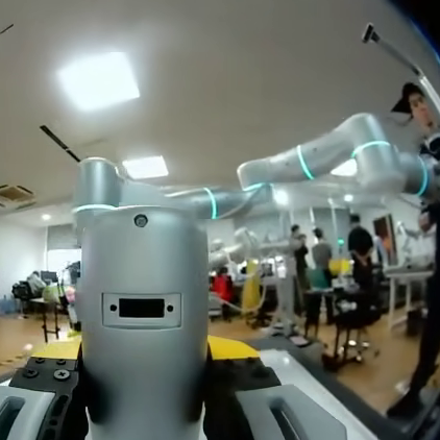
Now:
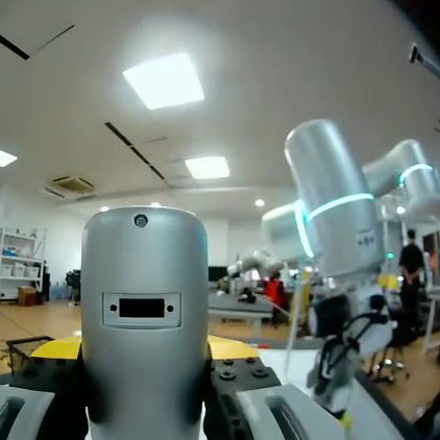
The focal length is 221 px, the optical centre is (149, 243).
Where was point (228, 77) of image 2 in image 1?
[166, 74]
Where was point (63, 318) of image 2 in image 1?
[15, 332]
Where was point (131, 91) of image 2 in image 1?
[67, 92]
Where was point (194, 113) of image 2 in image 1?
[130, 112]
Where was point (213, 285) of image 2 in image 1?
hidden
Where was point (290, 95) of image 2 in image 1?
[230, 90]
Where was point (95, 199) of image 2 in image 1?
[35, 207]
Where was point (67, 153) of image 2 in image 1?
[4, 160]
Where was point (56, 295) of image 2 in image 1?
[5, 309]
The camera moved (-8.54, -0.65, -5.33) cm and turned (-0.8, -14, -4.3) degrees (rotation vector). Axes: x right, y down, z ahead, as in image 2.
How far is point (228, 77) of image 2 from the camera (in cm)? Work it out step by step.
Same point in image 1: (166, 74)
Lens distortion: too large to triangulate
Depth ≈ 150.8 cm
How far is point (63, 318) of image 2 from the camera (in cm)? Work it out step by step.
Same point in image 1: (15, 332)
Lens distortion: too large to triangulate
Depth ≈ 346.0 cm
